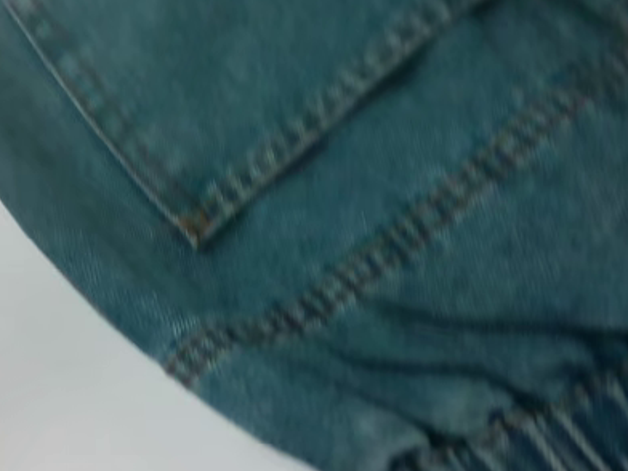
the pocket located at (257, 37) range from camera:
29 cm
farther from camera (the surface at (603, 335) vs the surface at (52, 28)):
the surface at (52, 28)
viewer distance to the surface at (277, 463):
26 cm
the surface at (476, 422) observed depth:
25 cm
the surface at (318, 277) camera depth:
27 cm
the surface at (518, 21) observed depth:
27 cm
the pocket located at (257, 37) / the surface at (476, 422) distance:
13 cm
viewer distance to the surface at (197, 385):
27 cm
